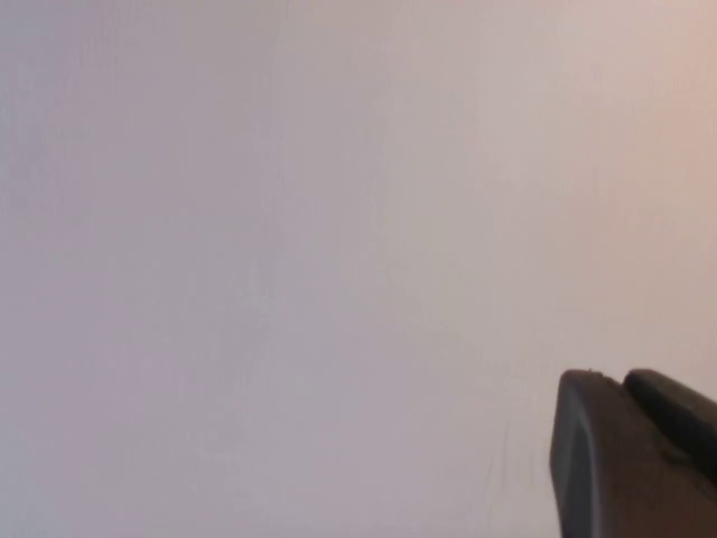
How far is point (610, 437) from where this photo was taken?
3.46 inches

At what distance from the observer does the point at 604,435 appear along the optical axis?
0.291ft

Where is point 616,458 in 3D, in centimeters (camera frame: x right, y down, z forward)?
(3.2, 2.2, 8.3)

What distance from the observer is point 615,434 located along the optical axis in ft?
0.290

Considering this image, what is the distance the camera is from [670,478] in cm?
7.9

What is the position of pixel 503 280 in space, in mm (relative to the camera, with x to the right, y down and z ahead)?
(107, 2, 485)

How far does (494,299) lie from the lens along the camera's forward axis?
19.21 inches

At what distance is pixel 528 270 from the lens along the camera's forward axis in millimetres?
484

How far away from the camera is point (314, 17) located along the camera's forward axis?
1.514 ft

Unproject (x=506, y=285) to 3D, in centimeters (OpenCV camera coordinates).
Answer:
(11.0, 0.5, 48.6)

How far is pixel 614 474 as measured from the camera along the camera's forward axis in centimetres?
7.9

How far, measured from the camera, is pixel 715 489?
3.06 inches
